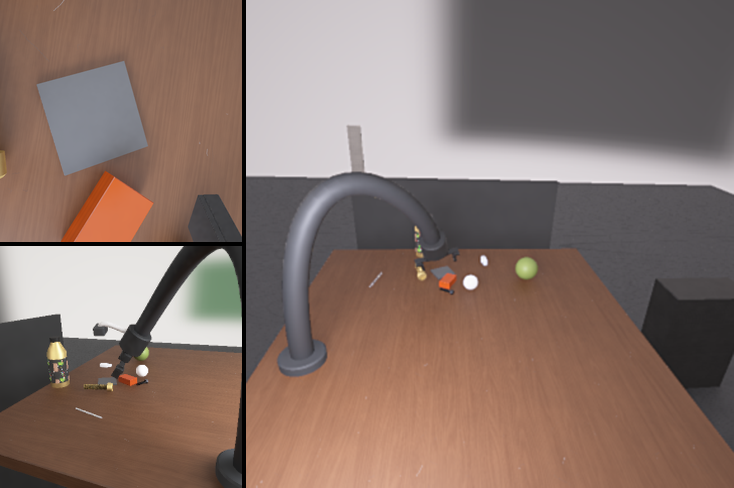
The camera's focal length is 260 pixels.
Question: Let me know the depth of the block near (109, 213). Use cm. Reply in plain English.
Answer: The distance from the camera to the block near (109, 213) is 14.9 centimeters.

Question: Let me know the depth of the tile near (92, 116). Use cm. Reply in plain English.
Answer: The distance from the camera to the tile near (92, 116) is 16.0 centimeters.

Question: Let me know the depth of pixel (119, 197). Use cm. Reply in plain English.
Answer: The distance from the camera to pixel (119, 197) is 15.1 centimeters.

